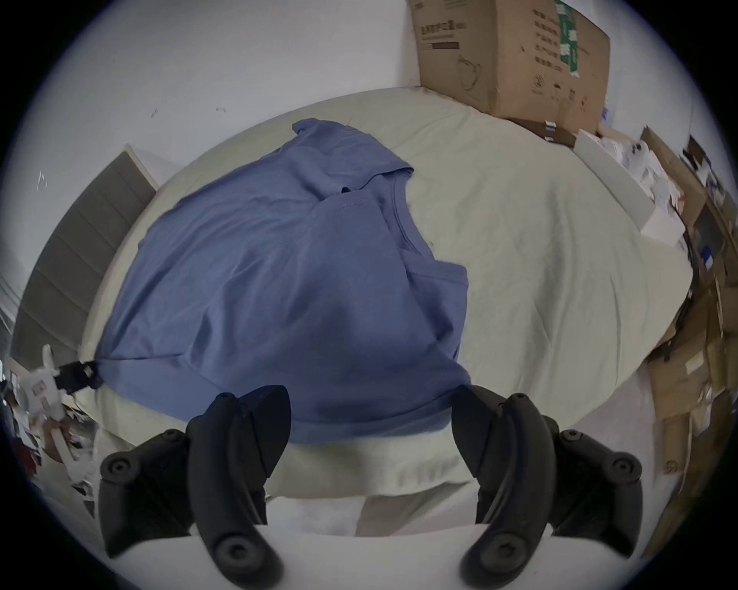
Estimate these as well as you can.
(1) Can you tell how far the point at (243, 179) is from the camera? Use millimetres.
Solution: 317 millimetres
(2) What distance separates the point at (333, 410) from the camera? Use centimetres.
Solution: 15.9 centimetres
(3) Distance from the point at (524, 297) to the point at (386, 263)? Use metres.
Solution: 0.129 metres
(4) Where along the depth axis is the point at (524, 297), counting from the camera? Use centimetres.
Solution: 15.5 centimetres
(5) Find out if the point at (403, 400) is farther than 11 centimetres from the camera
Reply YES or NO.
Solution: YES
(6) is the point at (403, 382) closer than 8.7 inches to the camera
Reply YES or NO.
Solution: YES
